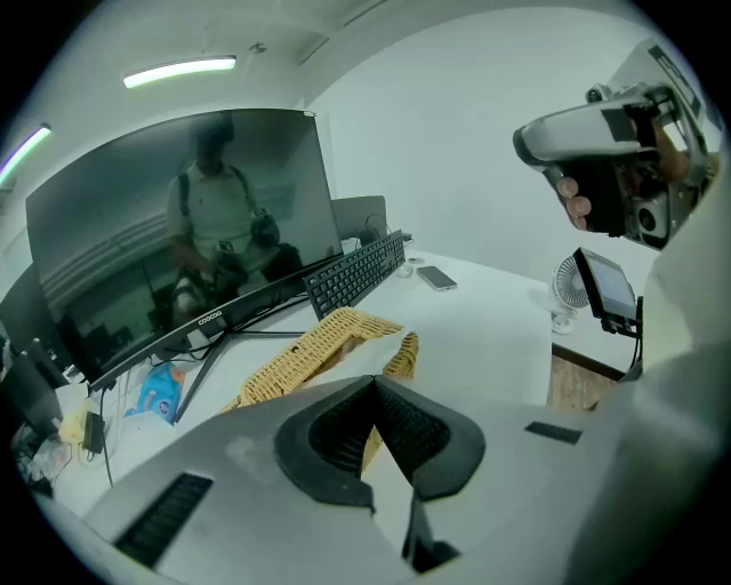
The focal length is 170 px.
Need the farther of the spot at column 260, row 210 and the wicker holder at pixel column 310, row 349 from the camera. My answer is the spot at column 260, row 210.
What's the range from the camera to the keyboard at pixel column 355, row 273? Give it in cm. 41 centimeters from the camera.
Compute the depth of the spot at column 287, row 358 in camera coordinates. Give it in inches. Roughly 7 inches from the viewpoint.
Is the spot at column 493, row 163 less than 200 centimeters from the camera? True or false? true
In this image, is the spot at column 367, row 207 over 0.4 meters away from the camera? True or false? true
